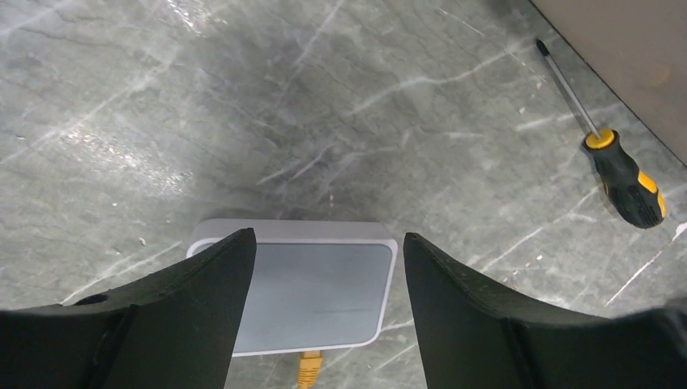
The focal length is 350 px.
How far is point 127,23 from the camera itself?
0.14m

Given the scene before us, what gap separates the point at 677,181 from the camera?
0.26 m

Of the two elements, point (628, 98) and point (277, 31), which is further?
point (628, 98)

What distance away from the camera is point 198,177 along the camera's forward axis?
6.59 inches

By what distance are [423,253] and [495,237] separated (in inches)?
5.29

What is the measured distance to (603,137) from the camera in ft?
0.68

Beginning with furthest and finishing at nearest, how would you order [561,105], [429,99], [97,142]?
[561,105] > [429,99] > [97,142]

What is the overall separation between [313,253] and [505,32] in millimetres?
151

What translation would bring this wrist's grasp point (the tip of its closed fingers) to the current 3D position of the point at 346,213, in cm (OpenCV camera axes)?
(0.8, -0.8, 4.5)

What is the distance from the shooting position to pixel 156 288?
0.273ft

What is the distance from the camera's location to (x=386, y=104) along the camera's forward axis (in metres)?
0.18

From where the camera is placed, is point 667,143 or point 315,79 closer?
point 315,79

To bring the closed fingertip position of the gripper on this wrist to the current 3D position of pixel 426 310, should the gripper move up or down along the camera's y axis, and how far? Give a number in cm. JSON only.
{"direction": "down", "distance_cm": 1.9}

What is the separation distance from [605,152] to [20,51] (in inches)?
11.51

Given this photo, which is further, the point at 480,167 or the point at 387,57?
the point at 480,167

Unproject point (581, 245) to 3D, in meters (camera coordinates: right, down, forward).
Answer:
(0.176, 0.036, 0.255)

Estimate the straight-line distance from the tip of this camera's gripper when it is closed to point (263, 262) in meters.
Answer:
0.04

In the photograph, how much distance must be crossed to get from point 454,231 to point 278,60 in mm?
143

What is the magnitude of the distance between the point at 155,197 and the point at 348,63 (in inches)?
4.39

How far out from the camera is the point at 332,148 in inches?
7.05

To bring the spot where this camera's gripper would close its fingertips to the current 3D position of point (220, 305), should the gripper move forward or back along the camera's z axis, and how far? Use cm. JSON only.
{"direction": "back", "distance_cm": 4.0}

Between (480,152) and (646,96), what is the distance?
0.09 m

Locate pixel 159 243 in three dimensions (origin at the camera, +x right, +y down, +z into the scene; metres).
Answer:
(-0.092, 0.023, 0.174)

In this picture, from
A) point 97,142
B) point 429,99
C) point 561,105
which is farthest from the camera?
point 561,105

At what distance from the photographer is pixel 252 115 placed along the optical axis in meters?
0.16

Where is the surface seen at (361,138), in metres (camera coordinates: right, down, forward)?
(0.010, -0.030, 0.181)

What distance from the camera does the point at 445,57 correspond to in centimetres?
17.7
